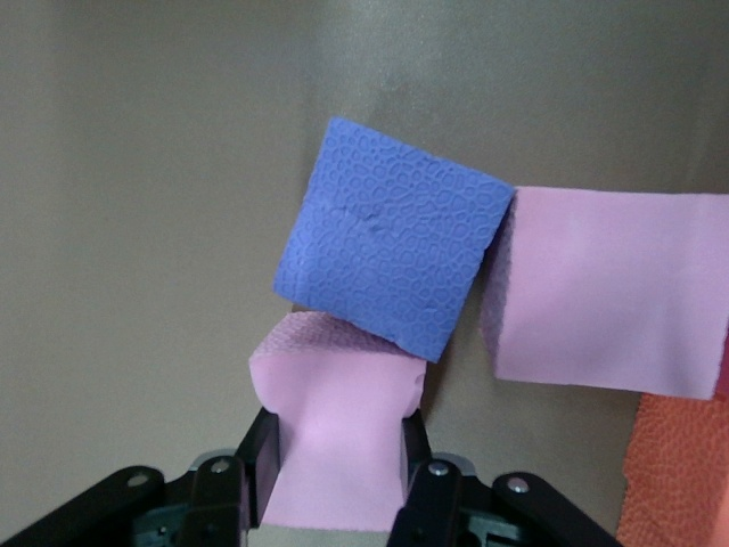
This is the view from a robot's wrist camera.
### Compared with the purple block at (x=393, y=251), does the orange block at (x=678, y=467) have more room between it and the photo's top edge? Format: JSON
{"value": "yes"}

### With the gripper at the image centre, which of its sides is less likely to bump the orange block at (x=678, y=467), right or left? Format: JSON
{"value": "left"}

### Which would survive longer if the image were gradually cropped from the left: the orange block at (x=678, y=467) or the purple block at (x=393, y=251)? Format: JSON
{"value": "the orange block"}

